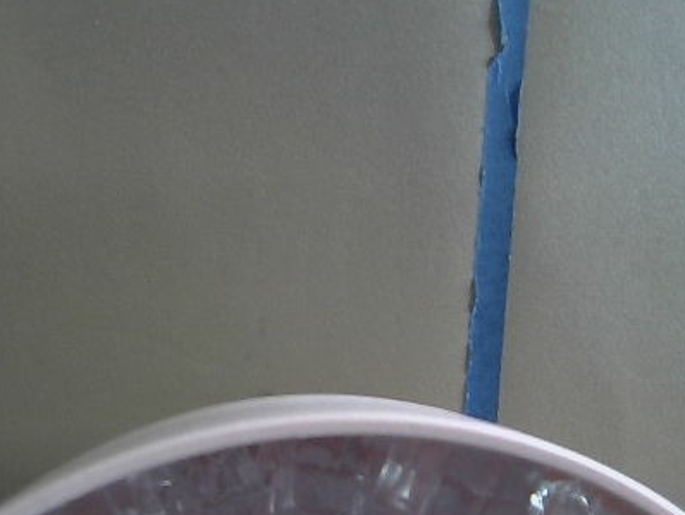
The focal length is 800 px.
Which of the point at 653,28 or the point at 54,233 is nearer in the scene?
the point at 54,233

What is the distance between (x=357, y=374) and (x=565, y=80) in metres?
0.100

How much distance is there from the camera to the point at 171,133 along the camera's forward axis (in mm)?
209

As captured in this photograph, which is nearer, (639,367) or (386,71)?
(386,71)

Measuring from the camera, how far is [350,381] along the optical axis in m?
0.225

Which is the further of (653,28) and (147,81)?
(653,28)

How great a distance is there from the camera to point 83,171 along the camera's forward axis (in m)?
0.206

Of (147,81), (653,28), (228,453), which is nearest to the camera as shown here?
(228,453)

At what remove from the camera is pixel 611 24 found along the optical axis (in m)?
0.226

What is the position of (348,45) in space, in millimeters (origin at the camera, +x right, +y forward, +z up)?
(1, 214, 56)

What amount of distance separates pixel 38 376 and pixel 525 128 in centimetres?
15.0

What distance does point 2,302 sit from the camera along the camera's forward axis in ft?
0.676

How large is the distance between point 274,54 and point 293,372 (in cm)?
8.7

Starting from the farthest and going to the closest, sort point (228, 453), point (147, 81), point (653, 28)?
point (653, 28) > point (147, 81) > point (228, 453)

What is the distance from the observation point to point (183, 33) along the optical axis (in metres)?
0.207

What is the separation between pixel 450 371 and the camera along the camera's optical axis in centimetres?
22.9

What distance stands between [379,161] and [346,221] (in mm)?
19

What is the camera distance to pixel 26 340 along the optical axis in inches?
8.19

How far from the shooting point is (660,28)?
228 mm

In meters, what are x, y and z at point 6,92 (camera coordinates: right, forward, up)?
(-0.087, 0.201, 0.043)

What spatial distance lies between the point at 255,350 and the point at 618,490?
11.2 centimetres

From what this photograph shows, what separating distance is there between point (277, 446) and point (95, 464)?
0.201ft

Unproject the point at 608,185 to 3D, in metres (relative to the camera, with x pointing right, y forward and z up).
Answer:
(0.075, 0.231, 0.020)
